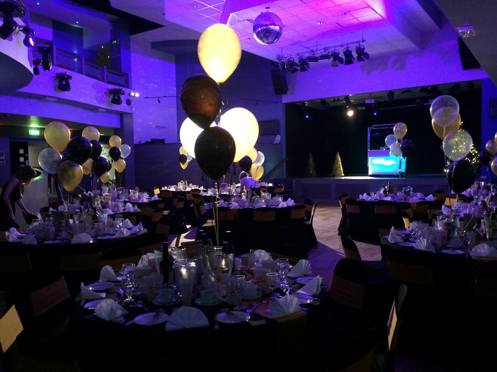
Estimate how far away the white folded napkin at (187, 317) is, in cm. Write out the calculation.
Edges: (165, 326), (208, 320)
Actual span ~ 22.6 cm
Apparent span = sqrt((208 - 165)**2 + (326 - 320)**2) = 43 px
Focal length ~ 380 px
Distance from the camera = focal length * actual span / apparent span = 380 * 22.6 / 43 = 199.7 cm
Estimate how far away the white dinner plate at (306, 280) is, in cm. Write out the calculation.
Edges: (296, 282), (314, 278)
Actual span ~ 13.5 cm
Apparent span = sqrt((314 - 296)**2 + (282 - 278)**2) = 18 px
Distance from the camera = focal length * actual span / apparent span = 380 * 13.5 / 18 = 285.0 cm
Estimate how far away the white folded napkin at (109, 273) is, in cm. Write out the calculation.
Edges: (99, 279), (118, 279)
Actual span ~ 14.0 cm
Apparent span = 118 - 99 = 19 px
Distance from the camera = focal length * actual span / apparent span = 380 * 14.0 / 19 = 280.0 cm
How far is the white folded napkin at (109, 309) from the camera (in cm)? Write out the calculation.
Edges: (94, 311), (128, 311)
Actual span ~ 18.4 cm
Apparent span = 128 - 94 = 34 px
Distance from the camera = focal length * actual span / apparent span = 380 * 18.4 / 34 = 205.6 cm
